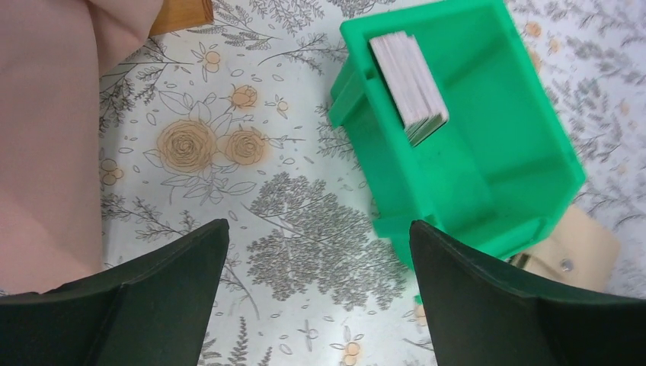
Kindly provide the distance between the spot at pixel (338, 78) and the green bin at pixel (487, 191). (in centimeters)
approx. 15.6 centimeters

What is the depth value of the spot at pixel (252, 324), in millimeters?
approx. 223 millimeters

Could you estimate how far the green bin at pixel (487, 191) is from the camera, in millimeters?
approx. 275 millimeters

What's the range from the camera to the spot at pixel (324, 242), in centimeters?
approx. 24.3 centimeters

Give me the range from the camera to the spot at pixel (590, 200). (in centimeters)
approx. 30.6 centimeters

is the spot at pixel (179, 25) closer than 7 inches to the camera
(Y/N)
N

